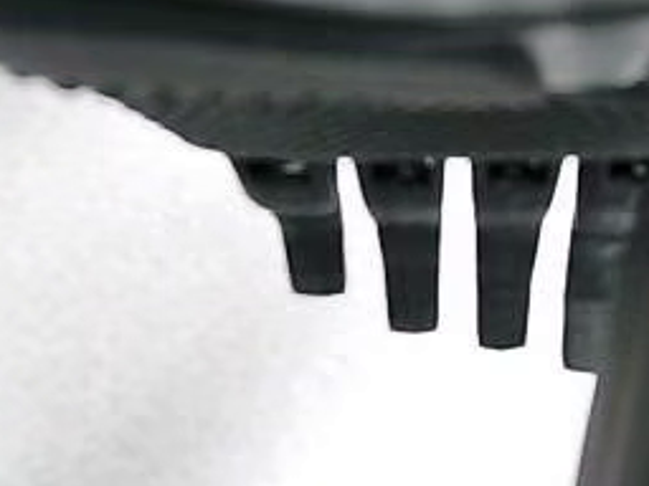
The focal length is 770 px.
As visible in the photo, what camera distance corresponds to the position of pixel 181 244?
21.63 inches

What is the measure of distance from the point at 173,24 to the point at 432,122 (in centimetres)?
3.0

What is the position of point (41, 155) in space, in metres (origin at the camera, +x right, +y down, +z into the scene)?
(-0.180, -0.053, 0.563)

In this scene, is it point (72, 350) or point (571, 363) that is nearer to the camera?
point (571, 363)

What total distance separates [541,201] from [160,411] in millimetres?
427

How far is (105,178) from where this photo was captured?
0.560 metres

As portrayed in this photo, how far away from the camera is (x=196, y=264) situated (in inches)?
21.48

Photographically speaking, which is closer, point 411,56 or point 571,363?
point 411,56

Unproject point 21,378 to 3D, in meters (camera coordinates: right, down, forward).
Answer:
(-0.189, 0.087, 0.516)

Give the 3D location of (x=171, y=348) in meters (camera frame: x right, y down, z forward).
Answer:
(-0.100, 0.069, 0.527)

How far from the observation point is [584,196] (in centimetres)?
12.9

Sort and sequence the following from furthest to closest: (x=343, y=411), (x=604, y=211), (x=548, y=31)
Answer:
(x=343, y=411), (x=604, y=211), (x=548, y=31)

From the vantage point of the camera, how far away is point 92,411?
511 mm

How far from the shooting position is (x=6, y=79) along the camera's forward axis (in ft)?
1.892

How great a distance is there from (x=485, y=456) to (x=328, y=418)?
112mm

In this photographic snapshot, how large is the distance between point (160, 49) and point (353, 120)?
0.084ft

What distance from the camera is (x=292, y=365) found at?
52.7 cm

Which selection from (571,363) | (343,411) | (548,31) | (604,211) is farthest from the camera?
(343,411)

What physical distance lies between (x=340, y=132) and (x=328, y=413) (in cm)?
44.6

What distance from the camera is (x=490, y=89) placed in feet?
0.216

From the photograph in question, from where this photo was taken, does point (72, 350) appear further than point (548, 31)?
Yes

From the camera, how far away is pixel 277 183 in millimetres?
124
